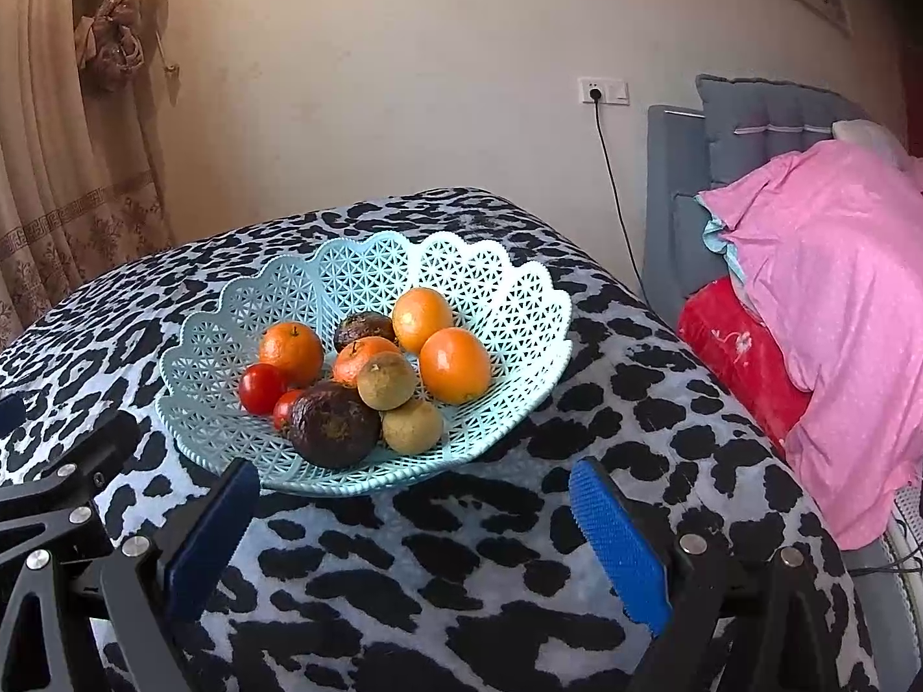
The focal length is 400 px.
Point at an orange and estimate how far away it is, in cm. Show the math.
Position in the image: (453, 358)
Edges: (441, 329), (468, 402)
Apparent size = √((468 − 441)² + (402 − 329)²) = 78 px
Real size ≈ 4.0 cm
Distance = focal length × real size / apparent size = 400 × 4.0 / 78 = 20.5 cm
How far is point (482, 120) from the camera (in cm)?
105.6
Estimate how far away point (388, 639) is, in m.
0.117
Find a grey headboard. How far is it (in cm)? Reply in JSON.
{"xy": [712, 153], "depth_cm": 87.6}
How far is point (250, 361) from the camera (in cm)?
24.0
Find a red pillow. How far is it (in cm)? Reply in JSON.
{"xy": [726, 338], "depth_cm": 82.4}
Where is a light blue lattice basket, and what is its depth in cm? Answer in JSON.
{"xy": [510, 305], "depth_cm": 23.4}
